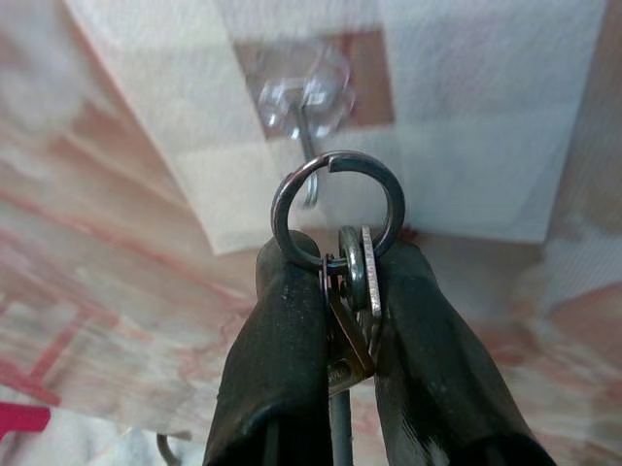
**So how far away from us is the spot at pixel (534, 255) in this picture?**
About 3.9 inches.

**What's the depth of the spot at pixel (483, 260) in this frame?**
About 4.1 inches.

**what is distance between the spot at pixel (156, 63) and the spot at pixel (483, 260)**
About 3.6 inches.

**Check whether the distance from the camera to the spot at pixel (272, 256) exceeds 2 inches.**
Yes.

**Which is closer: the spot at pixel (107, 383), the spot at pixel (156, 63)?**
The spot at pixel (156, 63).

